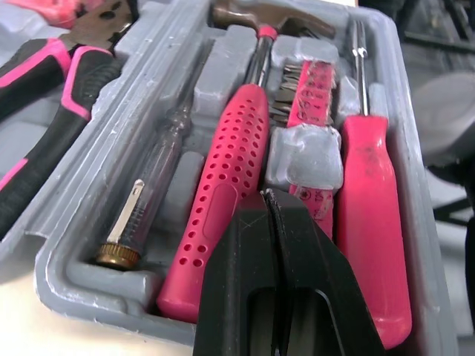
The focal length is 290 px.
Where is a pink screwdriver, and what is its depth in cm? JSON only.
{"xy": [372, 208], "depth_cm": 9.9}
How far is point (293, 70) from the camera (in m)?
0.147
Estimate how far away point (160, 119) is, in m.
0.123
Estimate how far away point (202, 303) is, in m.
0.057
